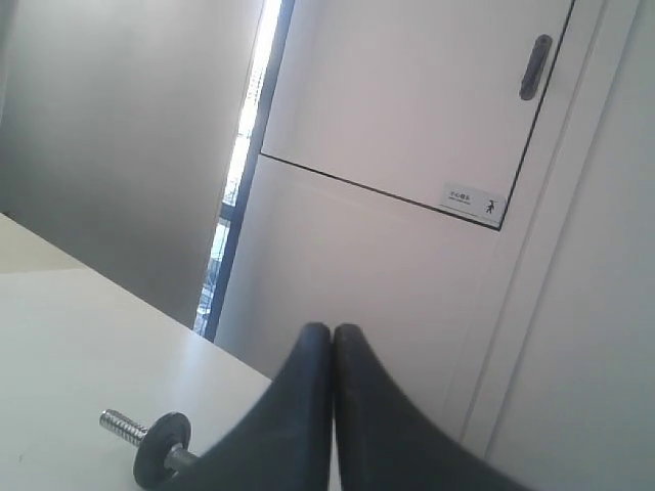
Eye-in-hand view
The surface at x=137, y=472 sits 24.5 inches from the camera.
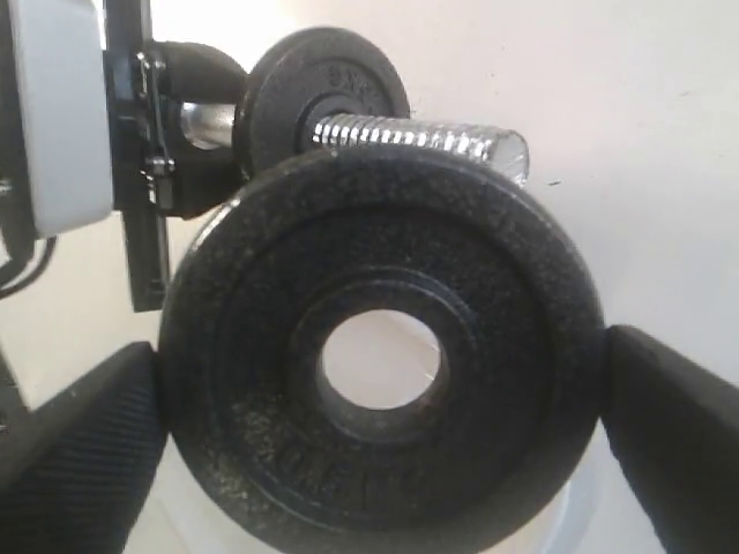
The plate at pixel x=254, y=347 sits 3.9 inches from the camera.
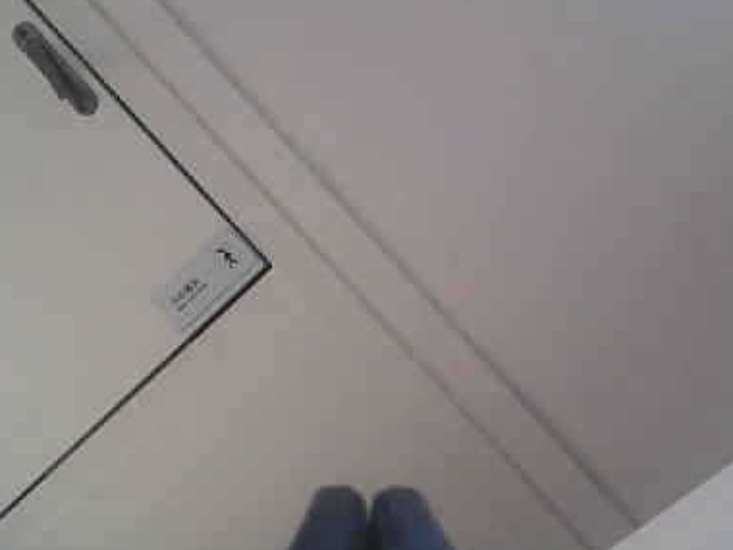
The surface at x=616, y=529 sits 45.9 inches from the camera.
